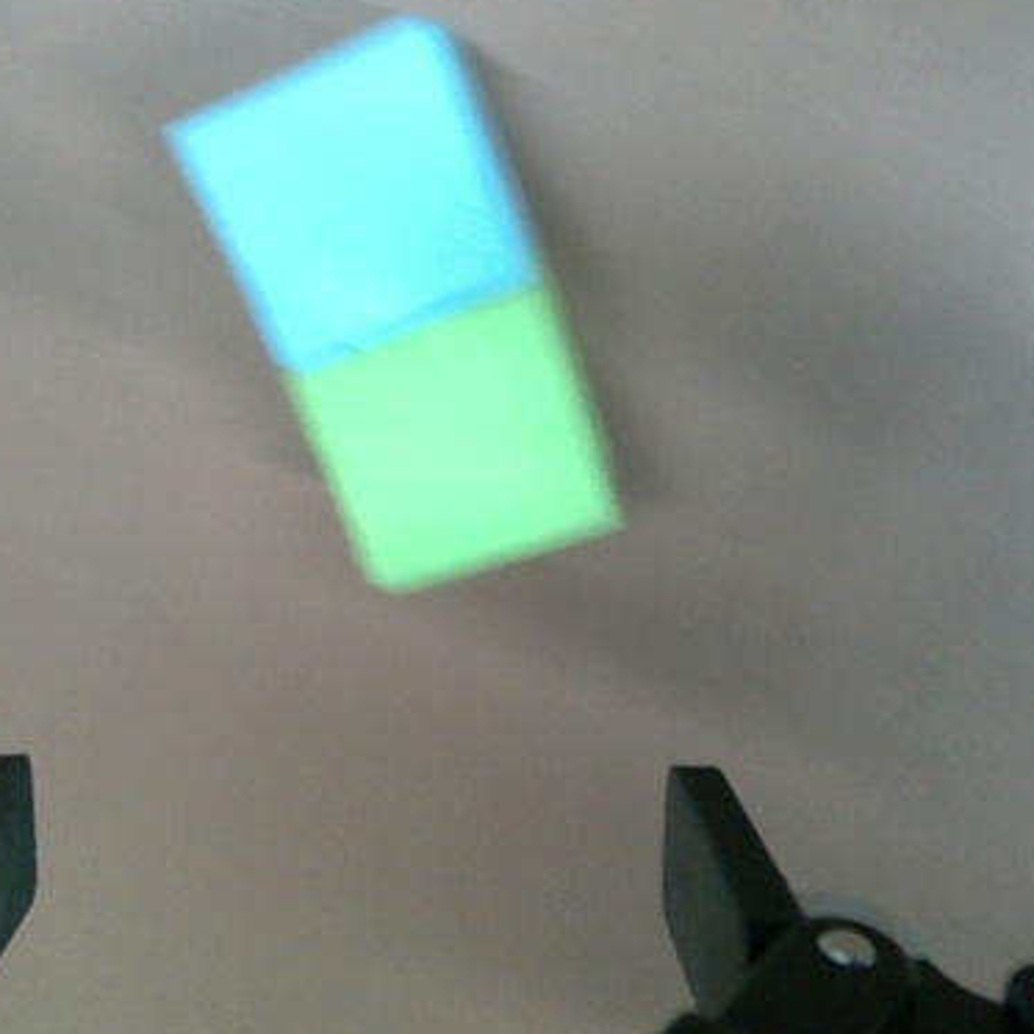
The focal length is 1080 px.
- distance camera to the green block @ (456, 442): 0.25m
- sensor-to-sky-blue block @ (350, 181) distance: 0.23m
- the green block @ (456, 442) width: 0.06m
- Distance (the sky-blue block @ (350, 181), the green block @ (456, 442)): 0.06m
